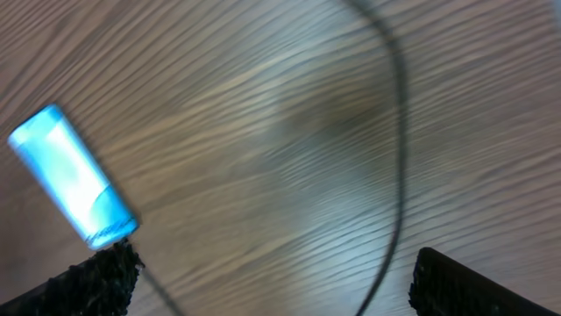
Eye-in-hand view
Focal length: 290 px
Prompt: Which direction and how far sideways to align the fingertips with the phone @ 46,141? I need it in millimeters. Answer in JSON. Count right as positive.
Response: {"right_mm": -248}

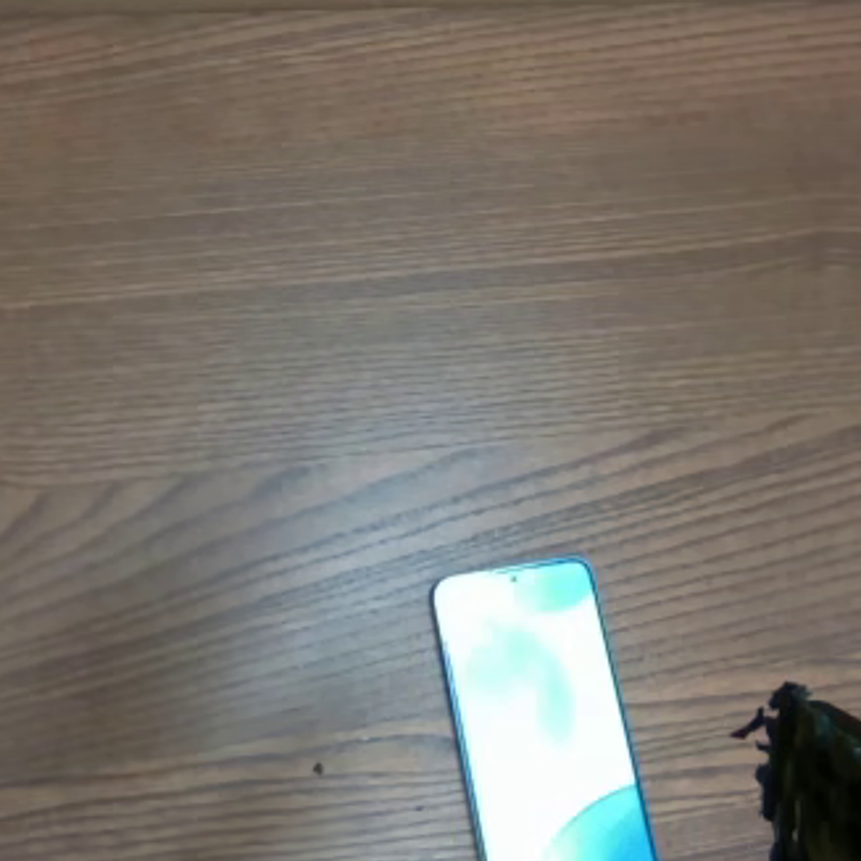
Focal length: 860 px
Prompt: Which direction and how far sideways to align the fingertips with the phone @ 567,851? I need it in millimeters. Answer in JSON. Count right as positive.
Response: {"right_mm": 85}

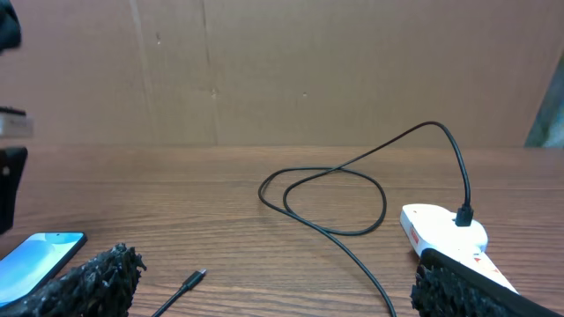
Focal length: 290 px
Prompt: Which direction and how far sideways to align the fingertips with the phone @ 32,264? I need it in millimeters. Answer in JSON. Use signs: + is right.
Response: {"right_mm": -285}

